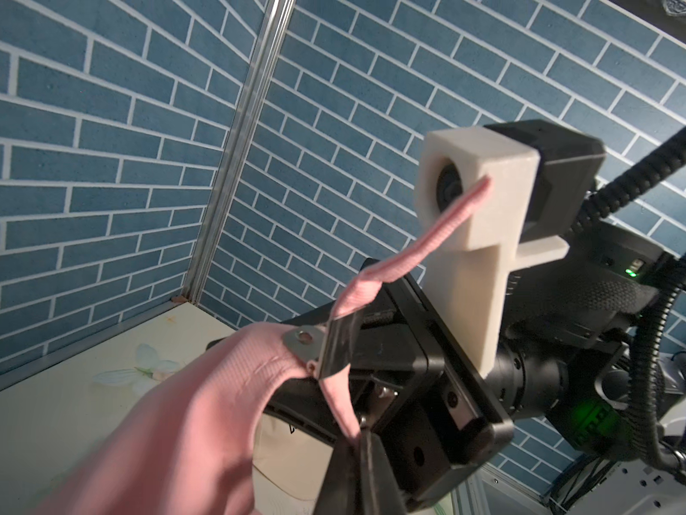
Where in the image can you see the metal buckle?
(323, 348)

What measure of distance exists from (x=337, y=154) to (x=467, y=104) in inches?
10.45

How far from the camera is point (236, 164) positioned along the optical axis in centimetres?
65.4

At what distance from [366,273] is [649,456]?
0.192m

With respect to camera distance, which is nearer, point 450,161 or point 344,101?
point 450,161

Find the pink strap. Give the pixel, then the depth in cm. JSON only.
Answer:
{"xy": [340, 407], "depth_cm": 8.7}

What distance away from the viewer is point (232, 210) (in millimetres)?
695

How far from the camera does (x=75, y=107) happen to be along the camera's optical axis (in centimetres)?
36.0

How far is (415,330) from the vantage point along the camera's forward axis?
116 mm

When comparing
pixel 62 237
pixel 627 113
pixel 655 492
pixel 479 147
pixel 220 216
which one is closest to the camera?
pixel 479 147

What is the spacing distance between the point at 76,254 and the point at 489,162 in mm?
565

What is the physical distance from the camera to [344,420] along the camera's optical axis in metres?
0.086

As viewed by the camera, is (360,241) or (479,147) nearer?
(479,147)

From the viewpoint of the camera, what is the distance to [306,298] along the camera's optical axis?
695 mm

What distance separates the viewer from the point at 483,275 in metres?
0.098

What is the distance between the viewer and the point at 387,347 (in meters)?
0.107

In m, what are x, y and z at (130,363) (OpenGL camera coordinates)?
(-0.354, -0.167, -0.488)

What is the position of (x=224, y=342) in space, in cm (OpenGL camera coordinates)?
(-3.9, -2.7, -9.6)

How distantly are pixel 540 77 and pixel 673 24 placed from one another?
0.628ft
